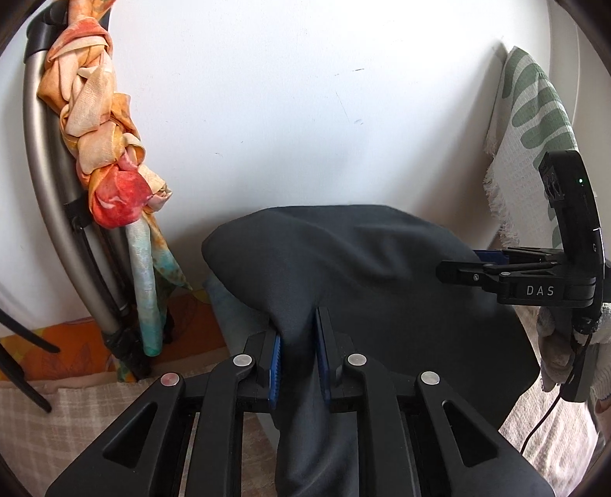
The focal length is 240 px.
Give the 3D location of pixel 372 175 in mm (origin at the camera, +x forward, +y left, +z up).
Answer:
(264, -78, 85)

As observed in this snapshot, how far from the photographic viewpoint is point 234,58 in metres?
0.128

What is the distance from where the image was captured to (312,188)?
23.9cm

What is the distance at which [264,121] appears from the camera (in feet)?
0.568

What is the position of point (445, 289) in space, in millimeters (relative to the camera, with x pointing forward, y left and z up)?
(163, -110, -32)

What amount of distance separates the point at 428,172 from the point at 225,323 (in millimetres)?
328

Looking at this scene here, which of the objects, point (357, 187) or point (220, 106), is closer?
point (220, 106)

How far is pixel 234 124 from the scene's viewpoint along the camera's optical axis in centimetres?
16.4

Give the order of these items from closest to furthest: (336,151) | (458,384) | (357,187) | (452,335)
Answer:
(458,384) → (452,335) → (336,151) → (357,187)

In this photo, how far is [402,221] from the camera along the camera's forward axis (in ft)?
0.746

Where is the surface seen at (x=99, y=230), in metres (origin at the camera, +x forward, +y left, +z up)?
(0.109, 0.129, 0.012)

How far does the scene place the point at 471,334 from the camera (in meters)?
0.138

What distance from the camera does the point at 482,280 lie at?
0.425 feet

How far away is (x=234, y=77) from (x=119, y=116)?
0.309 feet

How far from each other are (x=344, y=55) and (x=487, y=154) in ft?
1.150

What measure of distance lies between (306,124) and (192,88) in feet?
0.335

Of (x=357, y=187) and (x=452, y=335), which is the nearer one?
(x=452, y=335)

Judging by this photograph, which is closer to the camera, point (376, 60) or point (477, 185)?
point (376, 60)

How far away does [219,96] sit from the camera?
144 mm

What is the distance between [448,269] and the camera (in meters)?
0.161

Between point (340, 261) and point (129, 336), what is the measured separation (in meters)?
0.175

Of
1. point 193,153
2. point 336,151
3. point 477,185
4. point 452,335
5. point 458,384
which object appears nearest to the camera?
point 458,384

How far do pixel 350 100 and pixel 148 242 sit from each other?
0.205 m
